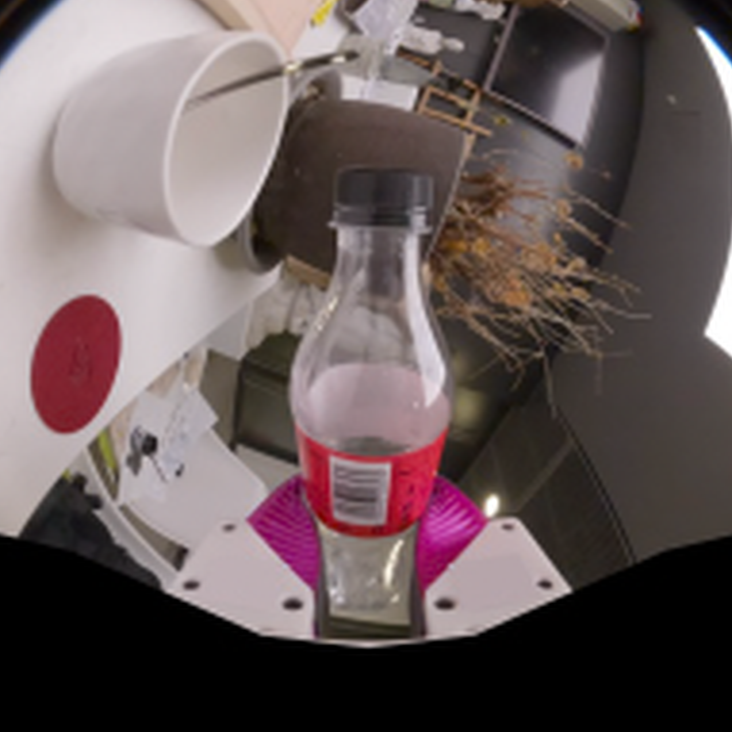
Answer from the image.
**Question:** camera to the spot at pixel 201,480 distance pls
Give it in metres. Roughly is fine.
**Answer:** Close to 0.98 metres.

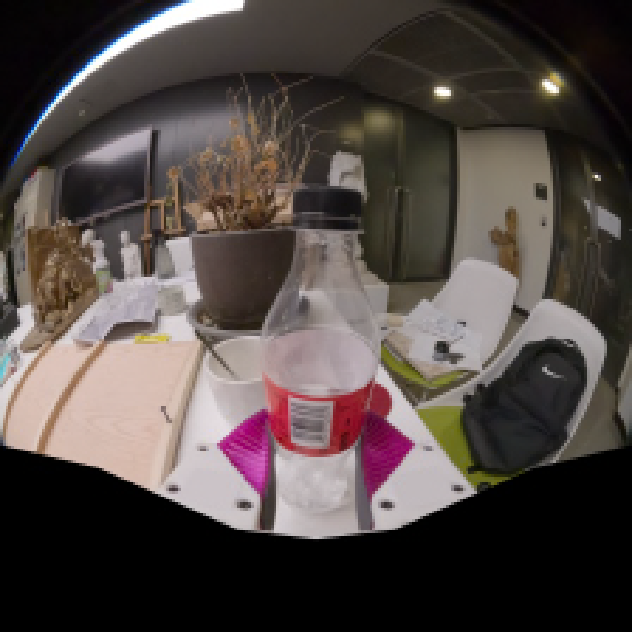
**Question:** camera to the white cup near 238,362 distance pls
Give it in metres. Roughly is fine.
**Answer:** Close to 0.29 metres.

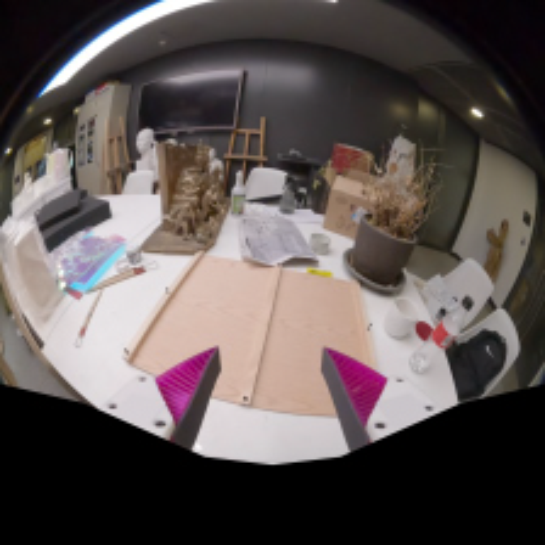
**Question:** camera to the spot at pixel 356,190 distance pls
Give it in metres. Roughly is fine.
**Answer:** Close to 0.91 metres.

